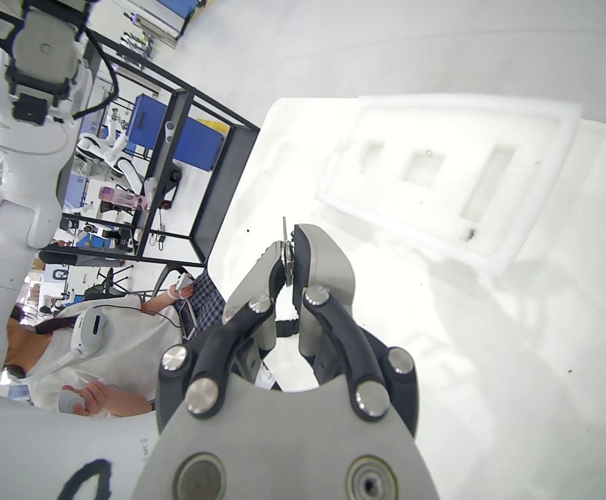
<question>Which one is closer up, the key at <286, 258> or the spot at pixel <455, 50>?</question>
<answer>key at <286, 258></answer>
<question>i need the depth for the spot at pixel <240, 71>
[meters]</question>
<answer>2.34</answer>
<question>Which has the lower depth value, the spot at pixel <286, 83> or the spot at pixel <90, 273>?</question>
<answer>spot at pixel <286, 83></answer>
